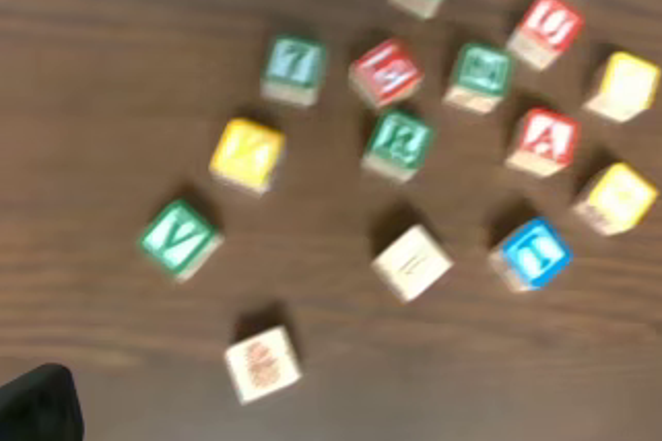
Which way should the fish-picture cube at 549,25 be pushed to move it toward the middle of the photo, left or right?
Left.

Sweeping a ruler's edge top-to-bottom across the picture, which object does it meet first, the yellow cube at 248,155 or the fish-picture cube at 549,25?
The fish-picture cube.

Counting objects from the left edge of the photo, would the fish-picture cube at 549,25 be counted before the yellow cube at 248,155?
No.

